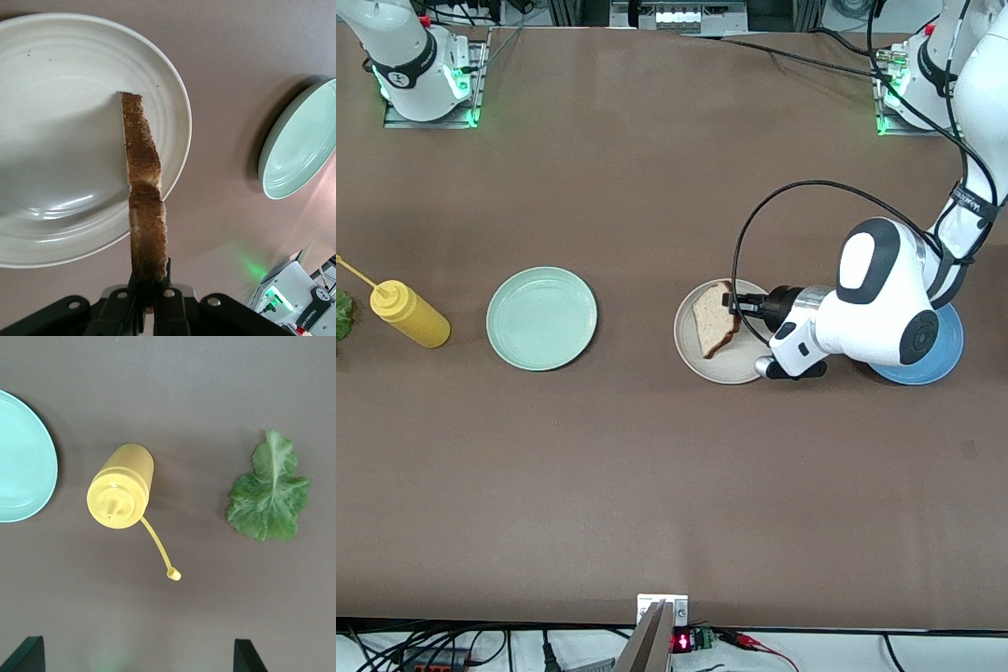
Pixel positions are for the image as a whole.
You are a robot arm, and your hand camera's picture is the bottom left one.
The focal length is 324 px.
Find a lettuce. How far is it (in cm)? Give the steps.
Pixel: (271, 488)
Edges: (254, 539), (288, 438)
Apparent size = sqrt((288 - 254)^2 + (539 - 438)^2) = 107 px
True size: about 15.9 cm
Distance = focal length * true size / apparent size = 324 * 15.9 / 107 = 48.1 cm
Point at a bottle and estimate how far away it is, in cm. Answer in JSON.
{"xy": [119, 485], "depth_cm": 32.5}
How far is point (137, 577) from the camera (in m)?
0.566
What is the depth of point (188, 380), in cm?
43.2
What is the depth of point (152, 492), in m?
0.500
